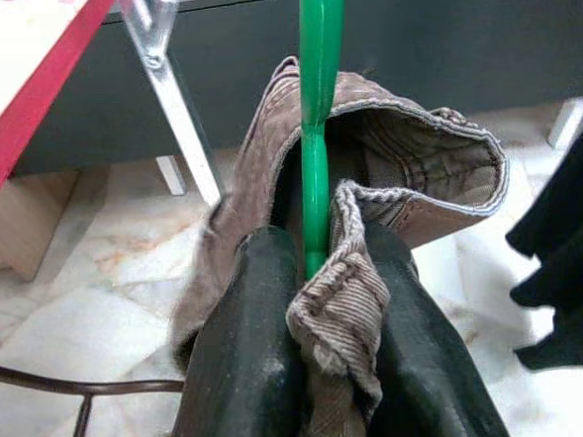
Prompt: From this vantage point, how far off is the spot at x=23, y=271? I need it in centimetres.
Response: 95.3 centimeters

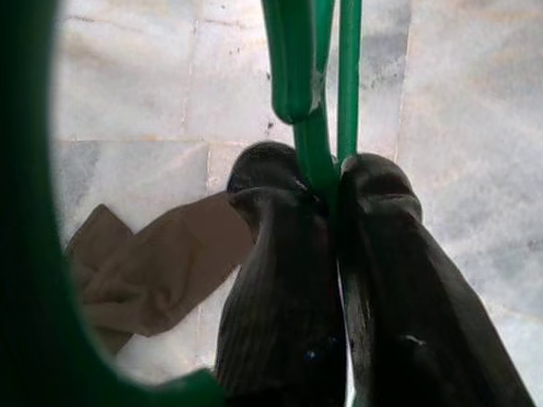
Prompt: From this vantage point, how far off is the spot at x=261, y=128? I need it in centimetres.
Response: 67.6 centimeters

